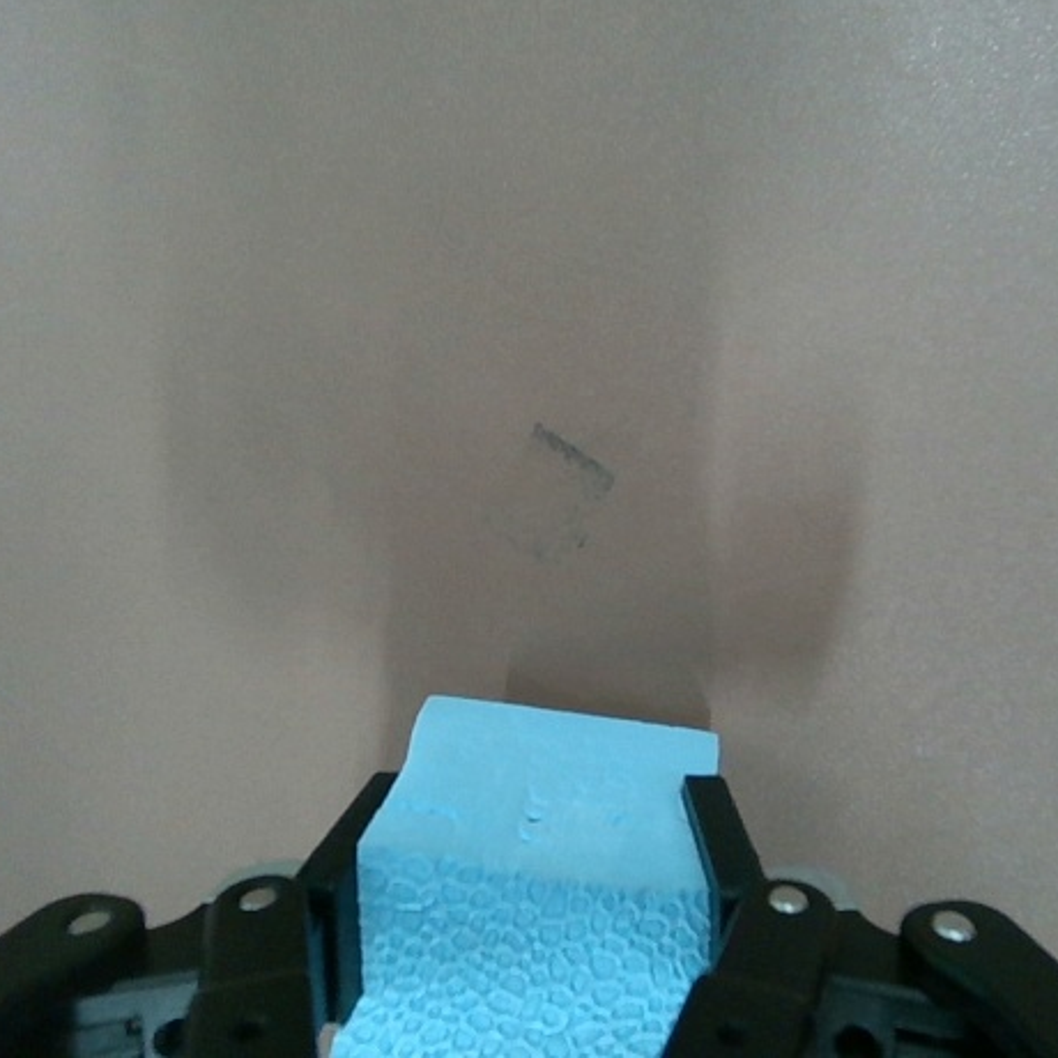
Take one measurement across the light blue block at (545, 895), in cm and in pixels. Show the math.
Real span ≈ 5.1 cm
Edge pixels: (358, 872), (707, 916)
Span in pixels = sqrt((707 - 358)^2 + (916 - 872)^2) = 352 px
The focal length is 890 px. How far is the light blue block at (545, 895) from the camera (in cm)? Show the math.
Depth = focal length * real span / span in pixels = 890 * 5.1 / 352 = 12.9 cm
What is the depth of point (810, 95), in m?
0.170
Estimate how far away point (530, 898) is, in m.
0.130
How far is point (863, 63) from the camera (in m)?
0.168
